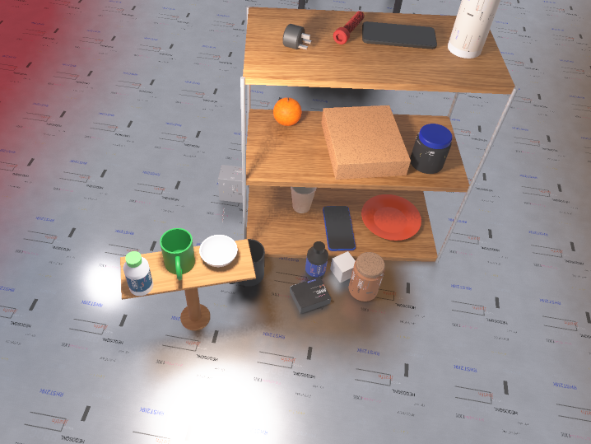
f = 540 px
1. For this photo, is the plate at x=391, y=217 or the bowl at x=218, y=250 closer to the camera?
the bowl
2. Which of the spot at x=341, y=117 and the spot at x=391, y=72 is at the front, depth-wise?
the spot at x=391, y=72
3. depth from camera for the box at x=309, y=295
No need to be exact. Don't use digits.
one hundred thirty-six centimetres
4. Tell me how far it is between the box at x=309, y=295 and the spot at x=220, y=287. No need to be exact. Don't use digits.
twenty-three centimetres
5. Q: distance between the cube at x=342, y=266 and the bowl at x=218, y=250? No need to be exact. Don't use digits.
thirty-six centimetres
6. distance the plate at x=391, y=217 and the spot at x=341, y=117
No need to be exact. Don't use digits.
thirty-eight centimetres
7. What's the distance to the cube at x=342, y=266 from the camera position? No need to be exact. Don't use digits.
one hundred thirty-nine centimetres
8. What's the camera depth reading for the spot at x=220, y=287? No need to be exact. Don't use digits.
one hundred thirty-nine centimetres
